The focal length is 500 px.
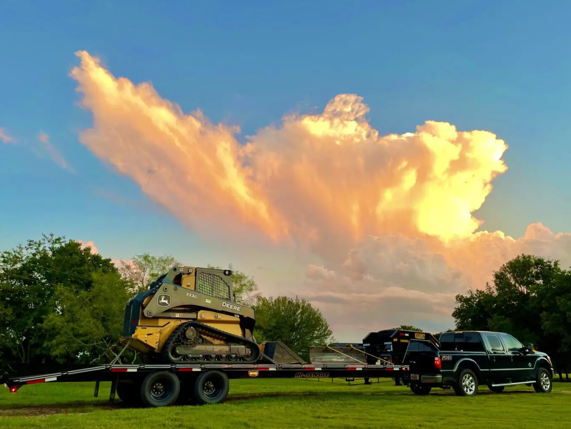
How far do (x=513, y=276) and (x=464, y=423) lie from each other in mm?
54518

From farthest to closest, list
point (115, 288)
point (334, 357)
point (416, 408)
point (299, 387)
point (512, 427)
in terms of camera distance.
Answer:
point (115, 288) → point (299, 387) → point (334, 357) → point (416, 408) → point (512, 427)

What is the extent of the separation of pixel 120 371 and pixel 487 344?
12450 millimetres

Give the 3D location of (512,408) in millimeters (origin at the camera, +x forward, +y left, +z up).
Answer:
(13068, -5881, -5026)

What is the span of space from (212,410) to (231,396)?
17.2ft

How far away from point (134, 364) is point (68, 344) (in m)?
35.5

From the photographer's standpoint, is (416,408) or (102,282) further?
(102,282)

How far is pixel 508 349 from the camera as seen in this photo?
18432mm

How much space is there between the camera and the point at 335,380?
3589 centimetres

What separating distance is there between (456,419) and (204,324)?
7326mm

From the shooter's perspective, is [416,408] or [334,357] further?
[334,357]

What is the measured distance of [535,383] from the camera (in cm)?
1903

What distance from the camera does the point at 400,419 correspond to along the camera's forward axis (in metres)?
10.7

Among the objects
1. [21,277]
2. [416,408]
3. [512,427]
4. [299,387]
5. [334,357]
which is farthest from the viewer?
[21,277]

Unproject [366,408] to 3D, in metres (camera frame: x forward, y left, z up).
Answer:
(12.90, -2.08, -4.95)

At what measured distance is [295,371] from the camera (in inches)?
609

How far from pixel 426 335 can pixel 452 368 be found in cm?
219

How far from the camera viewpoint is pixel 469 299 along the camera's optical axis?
6270cm

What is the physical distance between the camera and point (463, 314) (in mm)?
62054

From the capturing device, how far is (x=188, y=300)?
14795 millimetres

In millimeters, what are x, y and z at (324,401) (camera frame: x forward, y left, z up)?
(14458, -1110, -5365)

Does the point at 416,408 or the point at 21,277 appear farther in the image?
the point at 21,277

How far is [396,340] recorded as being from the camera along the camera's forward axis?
1853cm
